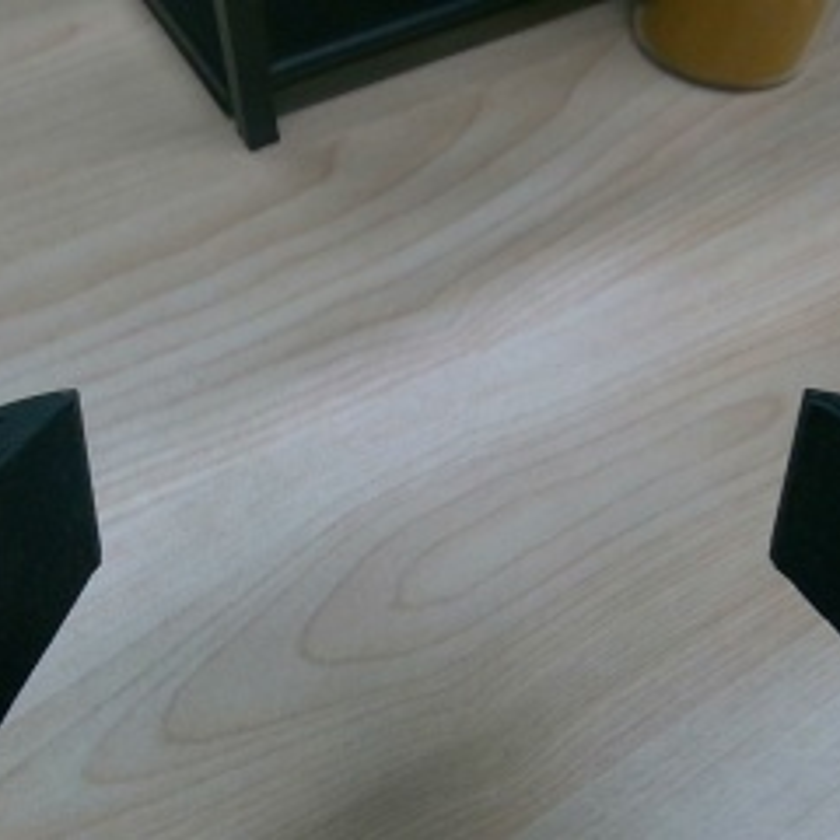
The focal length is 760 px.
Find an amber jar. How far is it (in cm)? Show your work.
Pixel: (726, 43)
Edge pixels: (642, 45), (810, 45)
Apparent size = 810 - 642 = 168 px
True size: about 4.3 cm
Depth = focal length * true size / apparent size = 760 * 4.3 / 168 = 19.5 cm
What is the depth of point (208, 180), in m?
0.182
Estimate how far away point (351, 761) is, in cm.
11.4
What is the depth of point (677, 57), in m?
0.208
